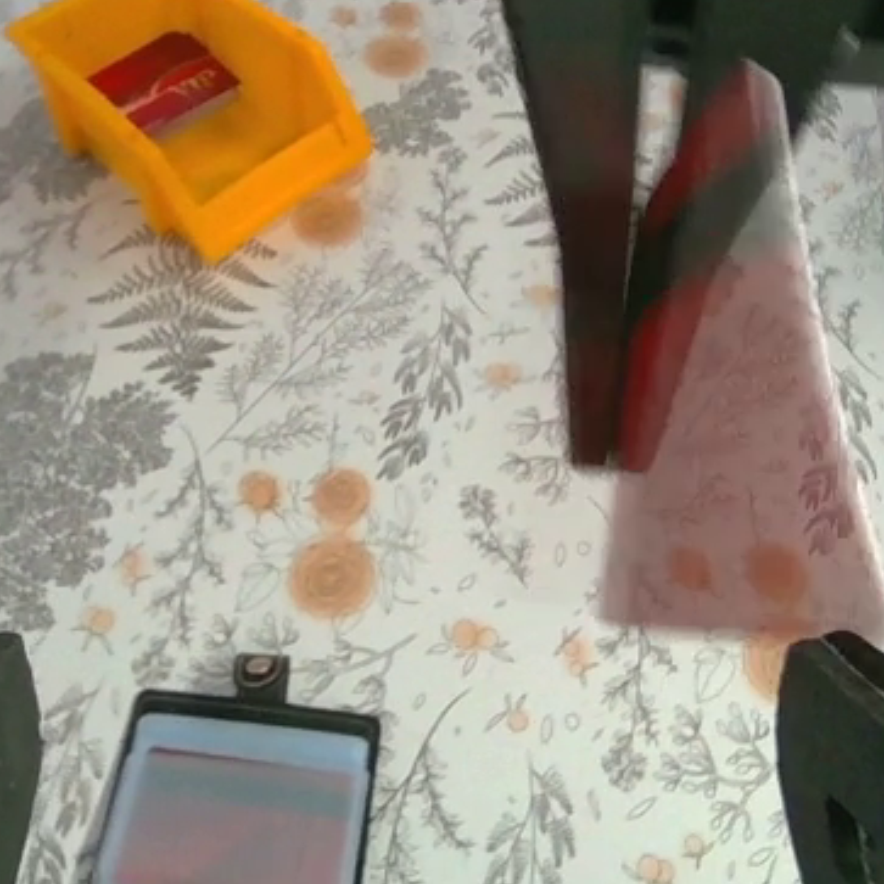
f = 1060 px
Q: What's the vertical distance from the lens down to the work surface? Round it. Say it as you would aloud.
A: Forty-six centimetres
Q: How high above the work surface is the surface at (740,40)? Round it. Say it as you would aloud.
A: Thirty-seven centimetres
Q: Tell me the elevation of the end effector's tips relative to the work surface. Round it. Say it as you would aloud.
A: Thirty-six centimetres
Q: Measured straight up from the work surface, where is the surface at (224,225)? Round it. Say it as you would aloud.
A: Three centimetres
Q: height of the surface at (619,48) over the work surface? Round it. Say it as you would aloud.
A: Thirty-seven centimetres
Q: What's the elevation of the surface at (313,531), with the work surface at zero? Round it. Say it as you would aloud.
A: Zero centimetres
